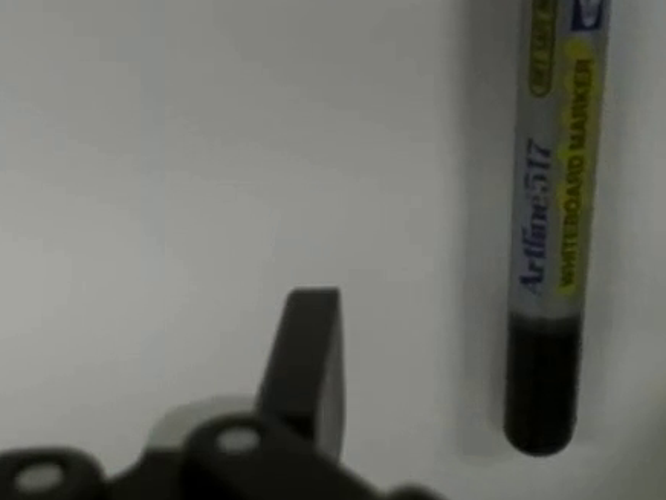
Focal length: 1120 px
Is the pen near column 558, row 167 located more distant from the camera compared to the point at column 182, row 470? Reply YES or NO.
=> YES
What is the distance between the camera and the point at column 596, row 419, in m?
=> Looks like 0.280m.
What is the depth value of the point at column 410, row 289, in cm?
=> I'd estimate 27.0cm.
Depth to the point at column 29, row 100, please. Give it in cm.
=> 26.1cm, roughly.
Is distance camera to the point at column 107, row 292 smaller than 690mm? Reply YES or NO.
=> YES
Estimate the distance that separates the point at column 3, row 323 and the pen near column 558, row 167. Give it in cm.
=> I'd say 14.3cm.
